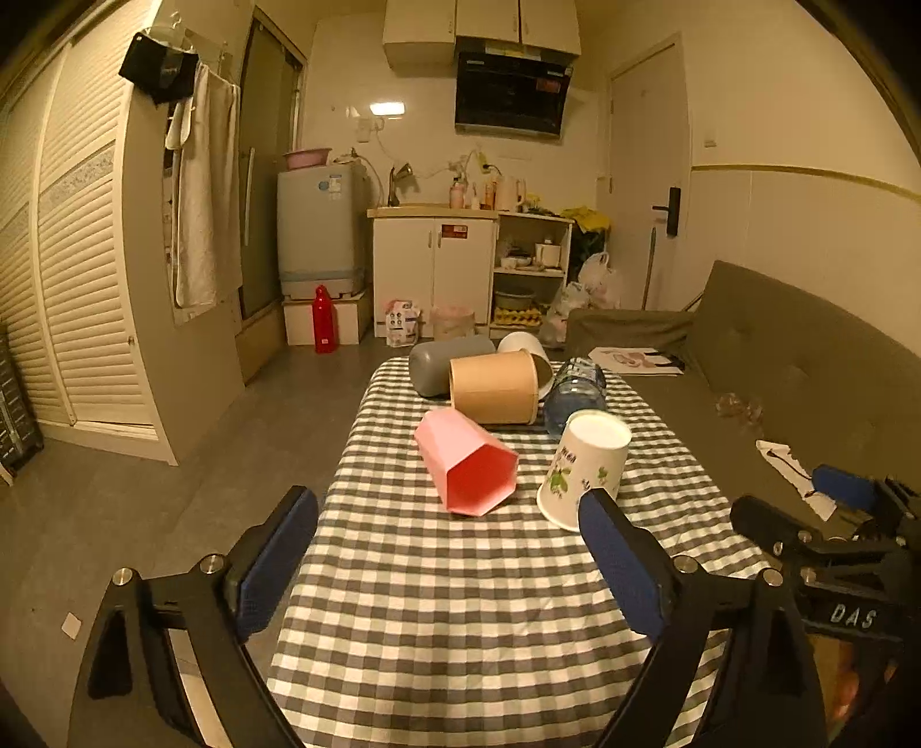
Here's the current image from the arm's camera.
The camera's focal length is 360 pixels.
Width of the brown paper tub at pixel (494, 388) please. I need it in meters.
0.091
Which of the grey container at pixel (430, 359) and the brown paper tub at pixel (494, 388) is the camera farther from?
grey container
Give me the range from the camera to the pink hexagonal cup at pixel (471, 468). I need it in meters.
0.260
